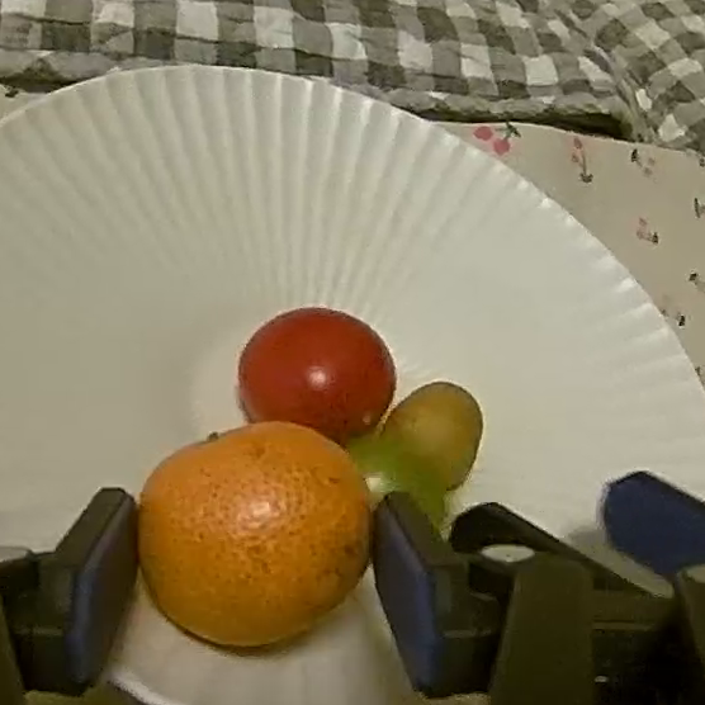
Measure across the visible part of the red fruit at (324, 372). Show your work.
Physical size ≈ 3.8 cm
Edges: (242, 353), (394, 389)
Size in the image = √((394 - 242)² + (389 - 353)²) = 156 px
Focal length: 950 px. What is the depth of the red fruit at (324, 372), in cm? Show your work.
Depth = focal length · physical size / size in the image = 950 · 3.8 / 156 = 23.1 cm
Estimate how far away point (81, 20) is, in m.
0.30
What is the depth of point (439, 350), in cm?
27.1
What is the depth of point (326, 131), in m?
0.29
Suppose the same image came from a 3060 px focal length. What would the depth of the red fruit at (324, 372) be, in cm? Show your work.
Depth = focal length · physical size / size in the image = 3060 · 3.8 / 156 = 74.5 cm
